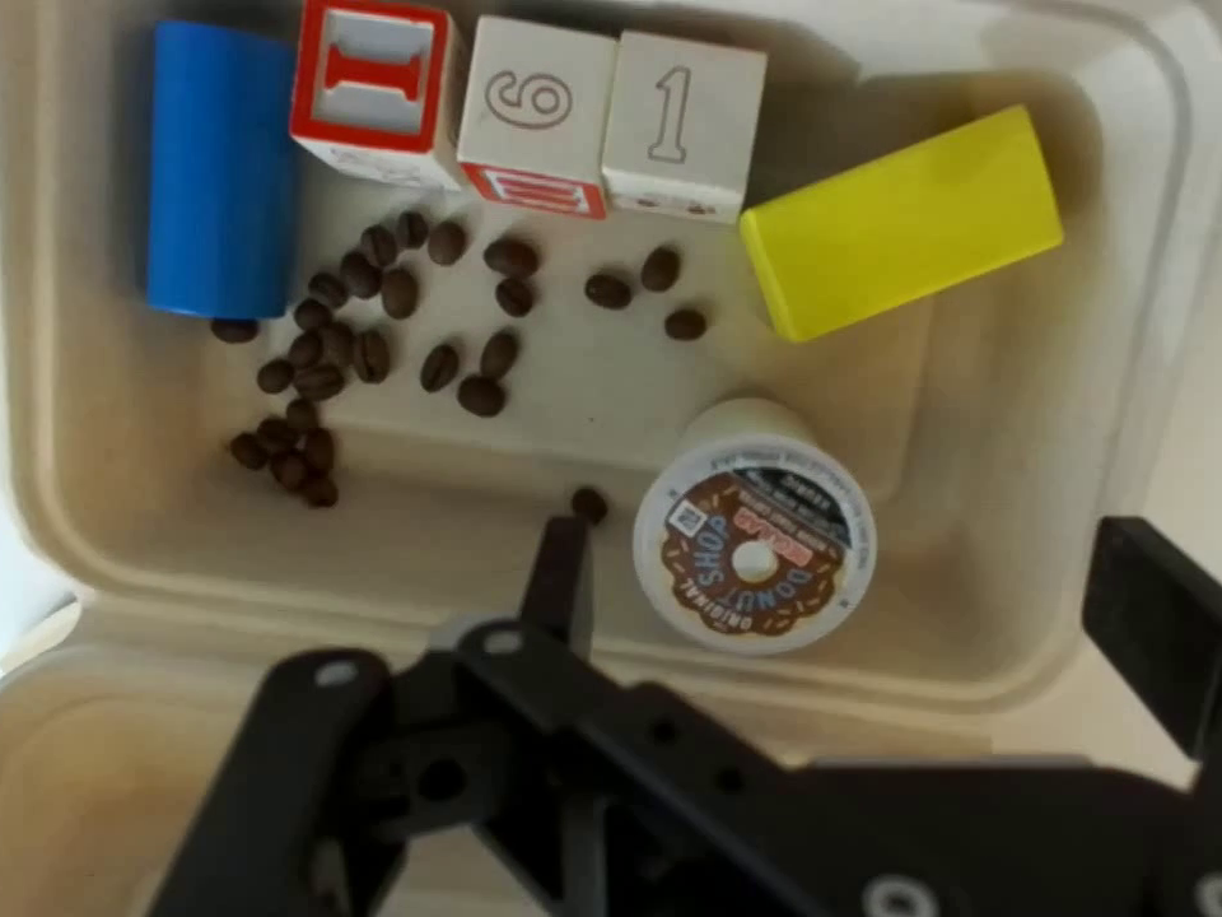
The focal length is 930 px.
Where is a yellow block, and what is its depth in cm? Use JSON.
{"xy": [903, 222], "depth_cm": 19.1}
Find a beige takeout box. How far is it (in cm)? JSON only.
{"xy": [45, 381], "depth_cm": 20.0}
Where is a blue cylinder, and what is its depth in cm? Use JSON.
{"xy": [220, 172], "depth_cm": 20.2}
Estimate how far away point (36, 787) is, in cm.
20.0
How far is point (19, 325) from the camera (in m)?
0.194
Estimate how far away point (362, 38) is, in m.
0.189
